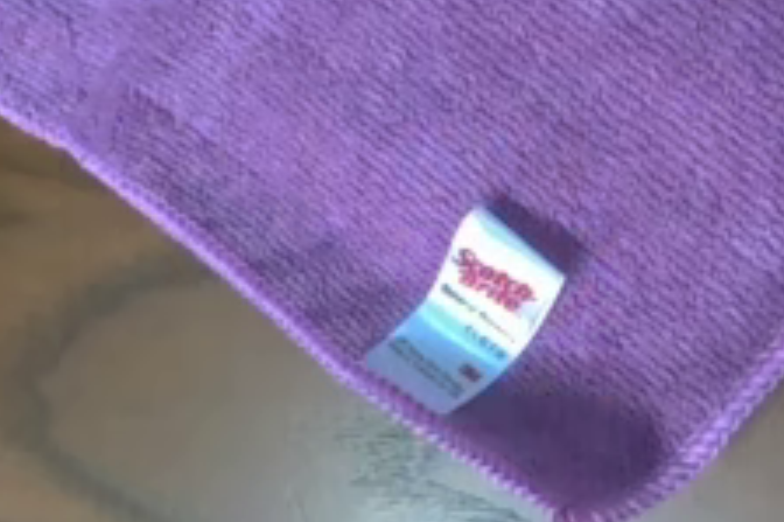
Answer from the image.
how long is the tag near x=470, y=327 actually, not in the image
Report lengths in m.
0.033 m, roughly.
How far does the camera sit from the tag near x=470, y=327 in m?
The depth is 0.206 m.
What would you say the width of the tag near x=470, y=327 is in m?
I'd estimate 0.019 m.
